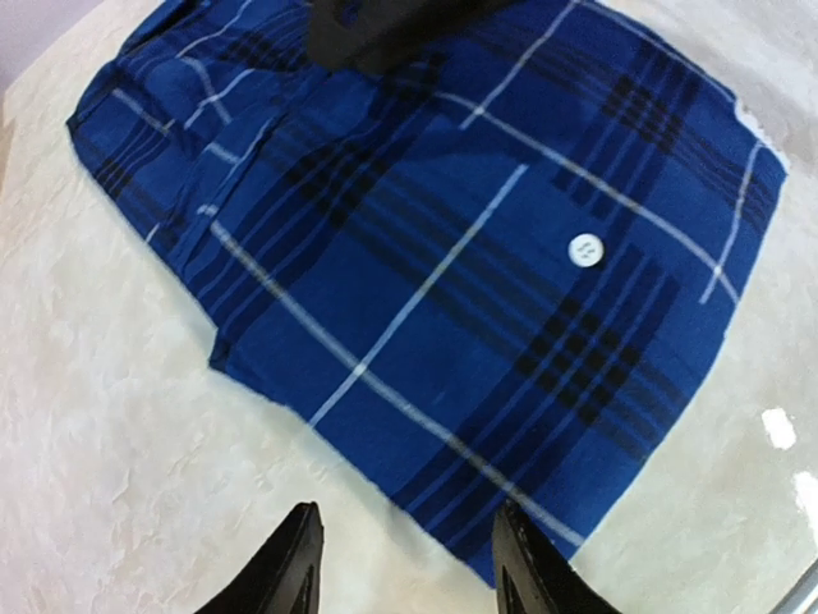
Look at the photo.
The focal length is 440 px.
Suppose you stand behind the camera facing the same way. Which shoulder, right or left, is the white button near (586, 250) closer to?

right

Splitting the image down the middle and listing items per half, on which half's list, right or left, does the white button near (586, 250) appear?

right

